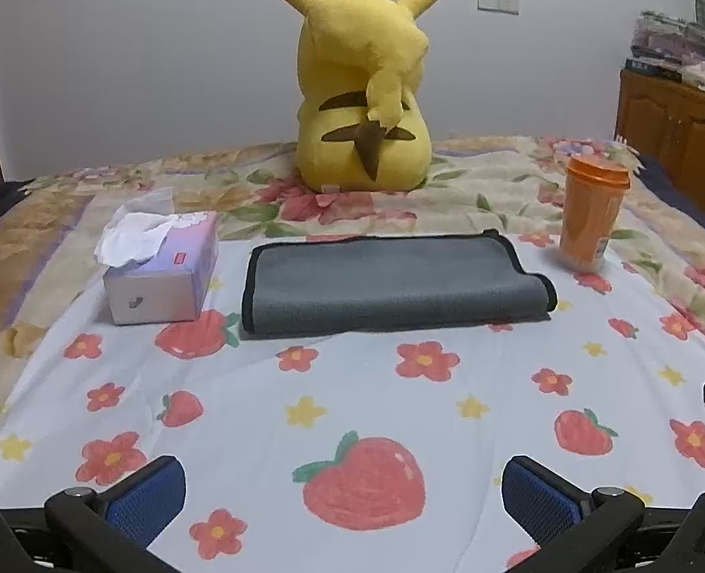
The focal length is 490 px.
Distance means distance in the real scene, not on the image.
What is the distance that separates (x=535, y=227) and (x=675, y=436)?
43.9 centimetres

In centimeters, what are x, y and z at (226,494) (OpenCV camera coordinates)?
(-7.8, 12.7, 27.9)

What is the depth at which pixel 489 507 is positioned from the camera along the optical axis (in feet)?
0.89

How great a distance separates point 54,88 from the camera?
1.50 meters

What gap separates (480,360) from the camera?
40.2 centimetres

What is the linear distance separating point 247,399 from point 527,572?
0.32 m

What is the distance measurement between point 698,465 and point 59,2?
206.1cm

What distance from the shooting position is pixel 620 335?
17.26 inches

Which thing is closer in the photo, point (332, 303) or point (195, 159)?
point (332, 303)

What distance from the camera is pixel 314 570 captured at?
23.6 cm

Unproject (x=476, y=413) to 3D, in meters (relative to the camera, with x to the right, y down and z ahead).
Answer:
(0.092, 0.092, 0.348)

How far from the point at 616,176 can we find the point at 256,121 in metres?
1.45

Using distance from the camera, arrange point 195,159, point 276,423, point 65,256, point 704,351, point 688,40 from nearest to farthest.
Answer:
point 276,423, point 704,351, point 65,256, point 195,159, point 688,40

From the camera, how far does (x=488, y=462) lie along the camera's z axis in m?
0.30

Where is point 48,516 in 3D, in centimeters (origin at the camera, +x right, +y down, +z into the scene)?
(-6.1, 4.4, 7.6)

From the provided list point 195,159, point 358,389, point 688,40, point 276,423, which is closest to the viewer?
point 276,423

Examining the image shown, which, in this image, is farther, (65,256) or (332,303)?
(65,256)

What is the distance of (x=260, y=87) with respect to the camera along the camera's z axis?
64.96 inches

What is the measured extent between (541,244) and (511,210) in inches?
6.13

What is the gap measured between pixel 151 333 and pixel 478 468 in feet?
1.02

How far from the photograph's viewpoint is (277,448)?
0.32 meters

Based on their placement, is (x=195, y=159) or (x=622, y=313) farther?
(x=195, y=159)

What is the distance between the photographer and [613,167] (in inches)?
19.84
